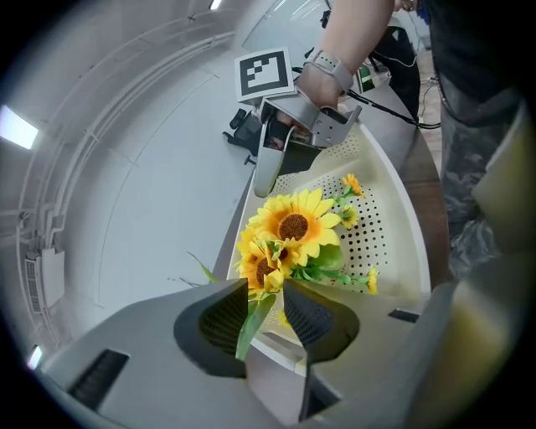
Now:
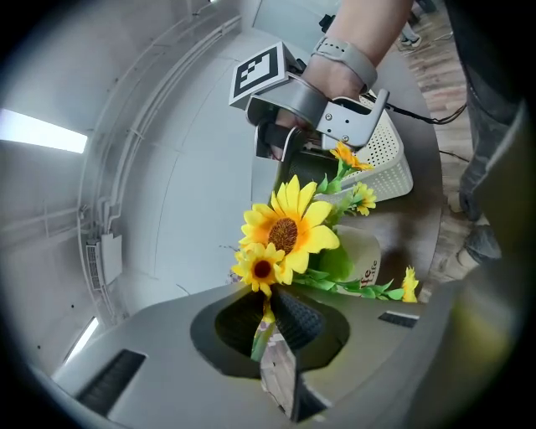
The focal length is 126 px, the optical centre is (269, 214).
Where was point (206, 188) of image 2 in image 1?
[160, 210]
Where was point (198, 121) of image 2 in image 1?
[165, 134]
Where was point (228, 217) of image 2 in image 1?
[181, 245]
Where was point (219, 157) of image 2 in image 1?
[179, 177]
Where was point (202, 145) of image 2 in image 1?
[163, 161]
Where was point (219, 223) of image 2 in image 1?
[170, 251]
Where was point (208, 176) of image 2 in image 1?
[164, 196]
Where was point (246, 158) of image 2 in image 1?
[208, 182]
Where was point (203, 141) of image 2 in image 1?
[165, 156]
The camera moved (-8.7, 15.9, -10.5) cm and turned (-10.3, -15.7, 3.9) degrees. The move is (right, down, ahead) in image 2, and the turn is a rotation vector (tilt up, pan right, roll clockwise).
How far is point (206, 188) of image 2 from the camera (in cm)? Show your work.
In image 1: (160, 210)
Lens distortion: too large to triangulate
Depth: about 193.2 cm
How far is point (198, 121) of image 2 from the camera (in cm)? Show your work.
In image 1: (165, 134)
Lens distortion: too large to triangulate
Depth: about 166.6 cm
